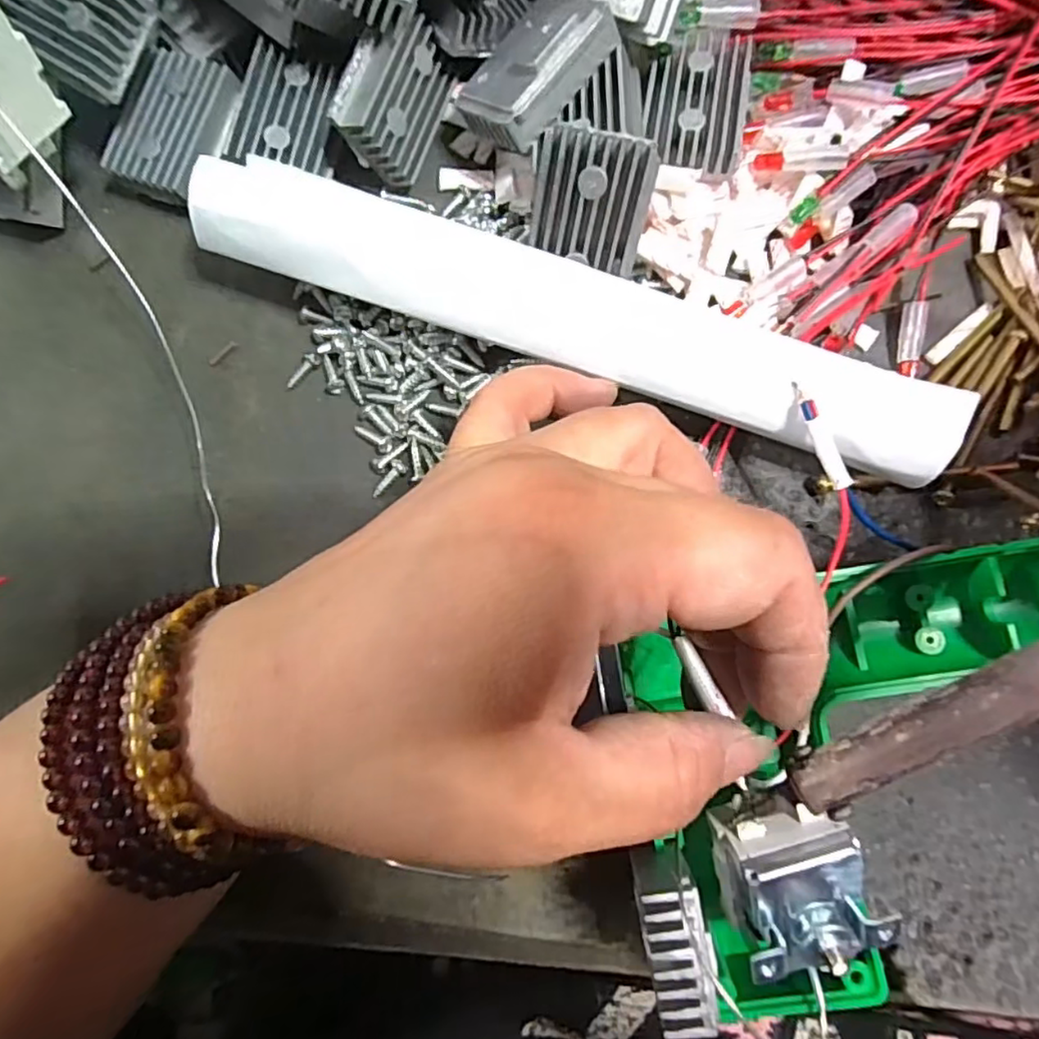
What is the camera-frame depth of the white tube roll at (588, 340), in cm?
18.5
